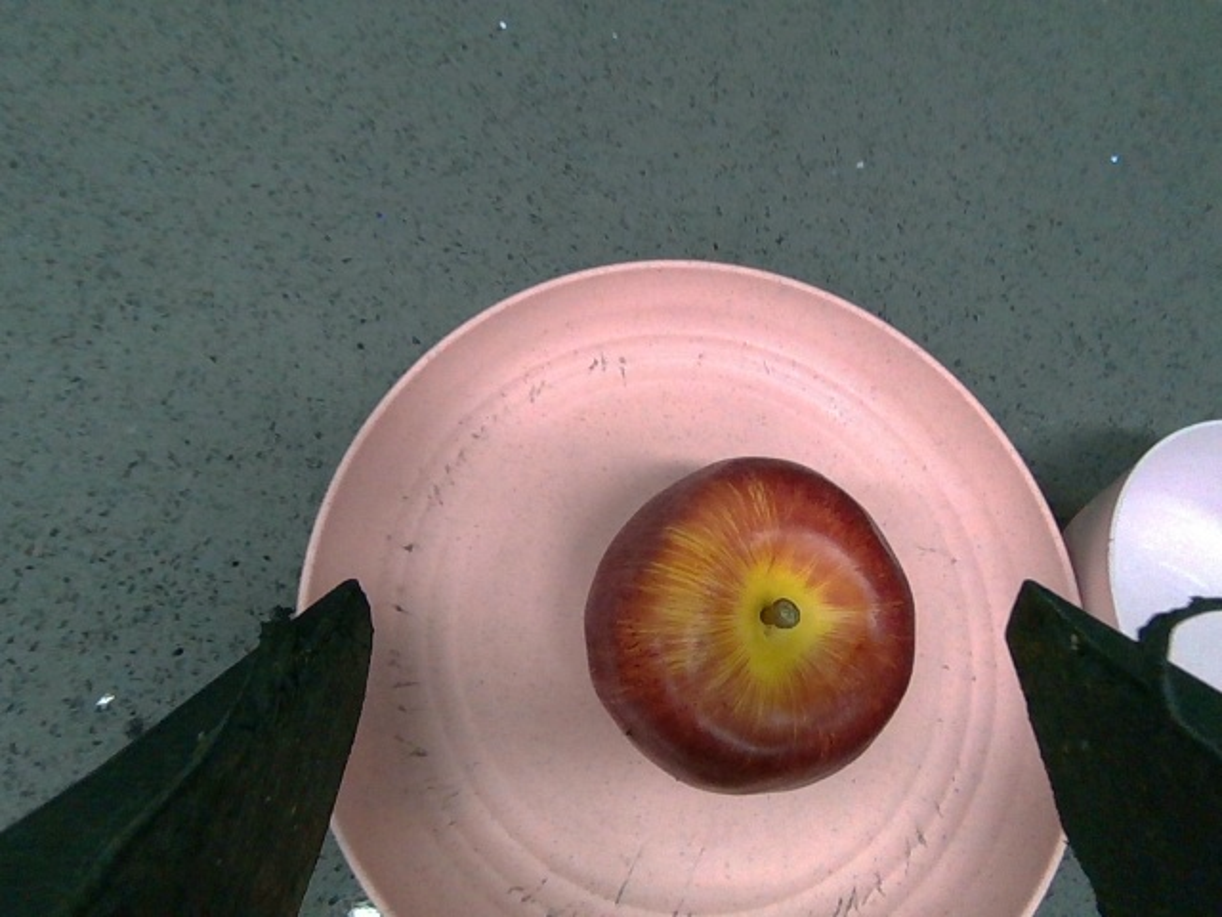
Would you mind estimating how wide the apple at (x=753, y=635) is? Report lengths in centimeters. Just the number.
7.5
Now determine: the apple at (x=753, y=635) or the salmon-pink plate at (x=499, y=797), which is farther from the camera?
salmon-pink plate
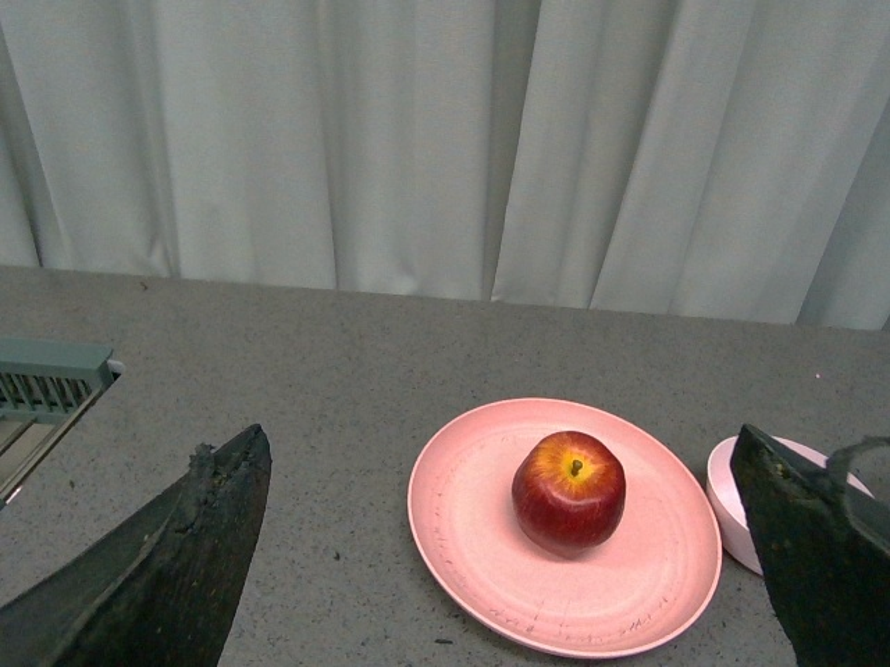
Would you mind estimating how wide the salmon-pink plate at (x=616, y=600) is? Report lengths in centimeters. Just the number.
22.3
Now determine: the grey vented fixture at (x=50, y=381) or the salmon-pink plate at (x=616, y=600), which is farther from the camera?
grey vented fixture
